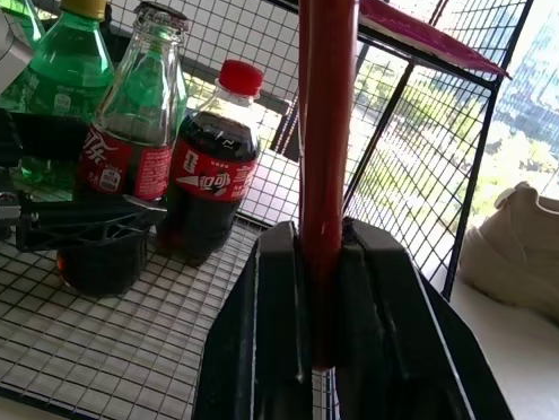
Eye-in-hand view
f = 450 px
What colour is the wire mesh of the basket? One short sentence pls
The wire mesh is black.
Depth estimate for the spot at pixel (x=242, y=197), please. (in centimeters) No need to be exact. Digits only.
32
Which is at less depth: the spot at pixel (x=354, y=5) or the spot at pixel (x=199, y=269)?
spot at pixel (x=354, y=5)
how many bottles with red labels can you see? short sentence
There are two bottles with red labels.
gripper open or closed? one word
Closed
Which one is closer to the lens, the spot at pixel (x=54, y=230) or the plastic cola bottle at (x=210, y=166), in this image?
spot at pixel (x=54, y=230)
